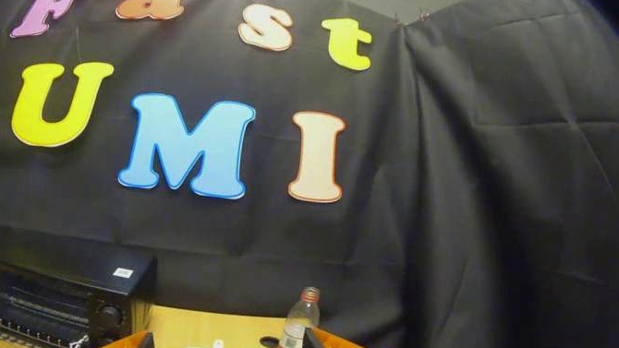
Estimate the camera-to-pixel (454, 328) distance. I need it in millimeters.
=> 698
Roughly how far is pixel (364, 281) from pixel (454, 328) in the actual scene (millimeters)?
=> 344
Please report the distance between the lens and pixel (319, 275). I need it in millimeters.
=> 800
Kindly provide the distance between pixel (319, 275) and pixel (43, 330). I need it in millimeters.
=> 701
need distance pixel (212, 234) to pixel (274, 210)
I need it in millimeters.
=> 181
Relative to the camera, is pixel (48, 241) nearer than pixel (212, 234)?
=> yep
